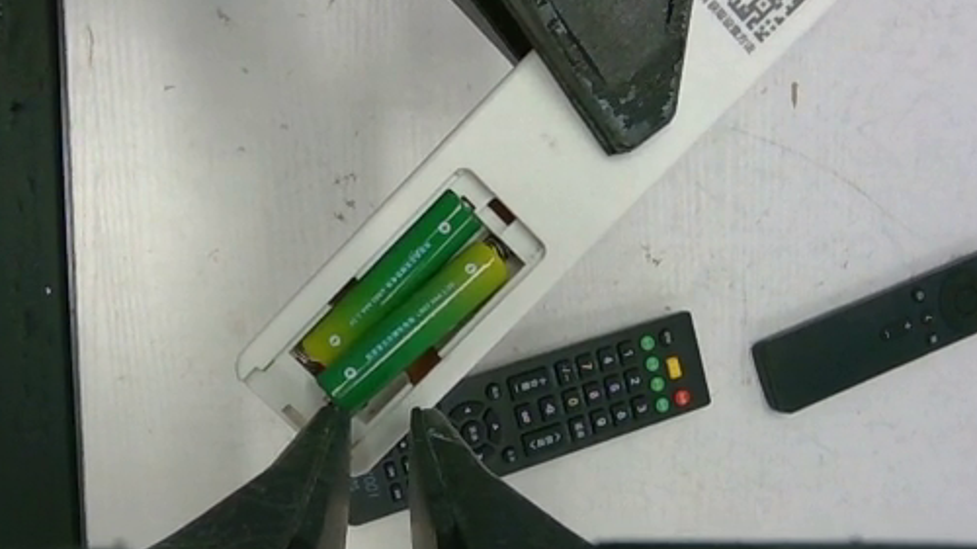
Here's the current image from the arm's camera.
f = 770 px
Which side of the black remote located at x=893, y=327 is the green battery located at x=442, y=303 not on, right or left? Answer: Right.
Would pulling the black remote to the left bring it closer to the centre of the photo? Answer: Yes.
If the camera were focused on the green battery located at x=442, y=303, would switching to the black remote mean focusing farther away? Answer: Yes.
Suppose the black remote were placed in the green battery located at x=442, y=303's spot. Would it appear smaller in the camera image than it does now? Answer: No.
